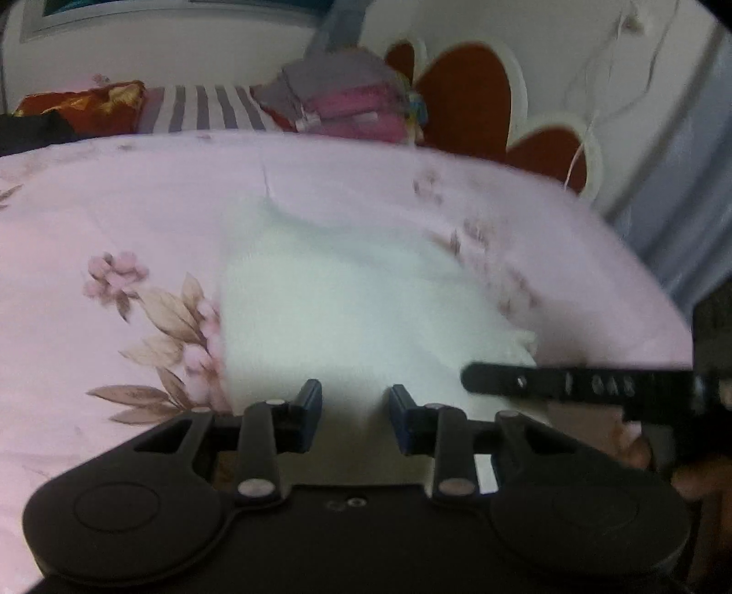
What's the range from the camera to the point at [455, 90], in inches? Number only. 48.9
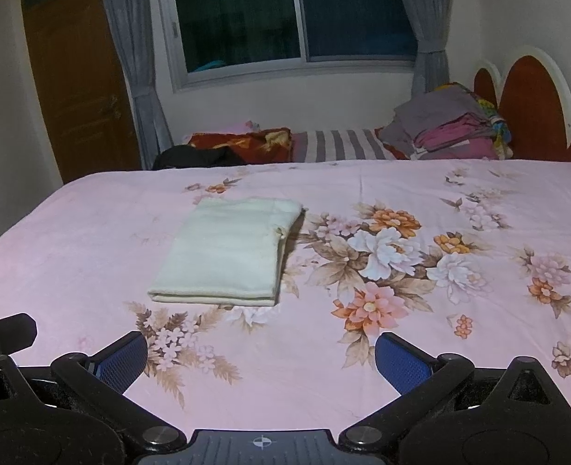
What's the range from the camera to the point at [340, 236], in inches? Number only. 23.7
